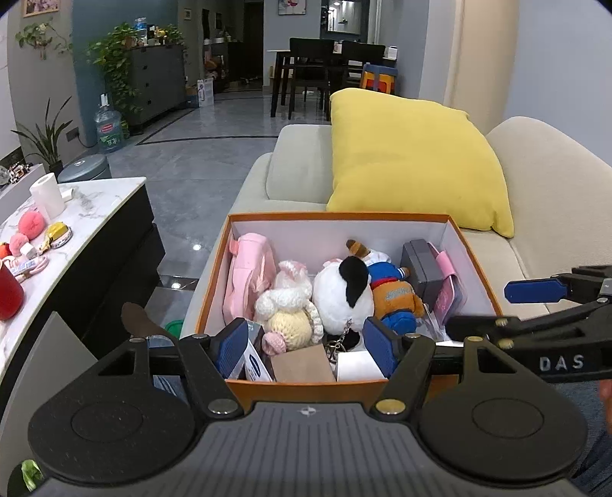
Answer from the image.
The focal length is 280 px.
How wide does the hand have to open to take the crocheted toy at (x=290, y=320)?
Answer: 6.2 centimeters.
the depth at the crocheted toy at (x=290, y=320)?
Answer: 29.0 centimeters.
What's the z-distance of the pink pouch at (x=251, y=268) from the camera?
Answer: 31.1 centimeters.
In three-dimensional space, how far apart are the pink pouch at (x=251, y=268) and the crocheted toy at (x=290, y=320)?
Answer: 7.2 centimeters.
